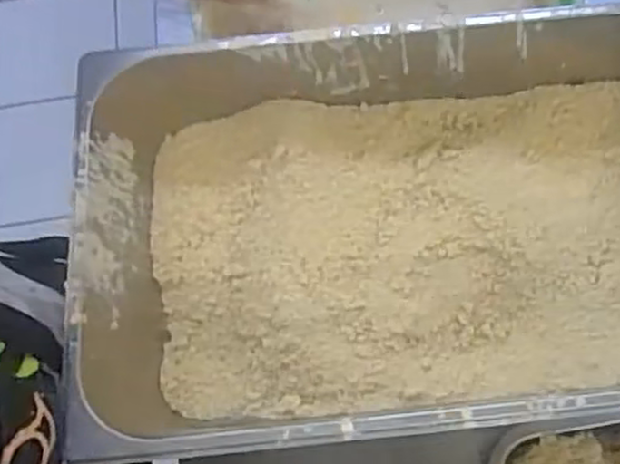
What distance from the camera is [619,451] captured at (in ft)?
1.804

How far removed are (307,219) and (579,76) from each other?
0.291 m

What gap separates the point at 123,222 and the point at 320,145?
0.186m

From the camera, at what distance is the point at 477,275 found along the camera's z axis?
24.73 inches

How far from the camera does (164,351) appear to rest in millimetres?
659

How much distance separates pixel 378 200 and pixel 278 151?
0.103 metres

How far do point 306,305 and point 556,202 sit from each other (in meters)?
0.251

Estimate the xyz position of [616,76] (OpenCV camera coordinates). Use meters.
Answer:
(0.289, -0.148, 0.618)

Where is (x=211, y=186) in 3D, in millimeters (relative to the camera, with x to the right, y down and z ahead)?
(-90, -44, 685)

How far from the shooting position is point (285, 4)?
0.676 metres

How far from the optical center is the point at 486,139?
64.6 cm

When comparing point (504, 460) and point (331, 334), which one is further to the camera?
point (331, 334)

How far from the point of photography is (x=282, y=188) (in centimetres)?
66.6

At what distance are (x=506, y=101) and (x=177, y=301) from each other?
0.362 meters

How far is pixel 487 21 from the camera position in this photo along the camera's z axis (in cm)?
55.8

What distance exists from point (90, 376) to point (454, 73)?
15.28 inches

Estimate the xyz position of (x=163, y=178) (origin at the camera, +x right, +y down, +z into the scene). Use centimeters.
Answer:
(-13.5, -5.1, 69.3)

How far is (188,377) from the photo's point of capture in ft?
2.122

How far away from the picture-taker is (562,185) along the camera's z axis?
633mm
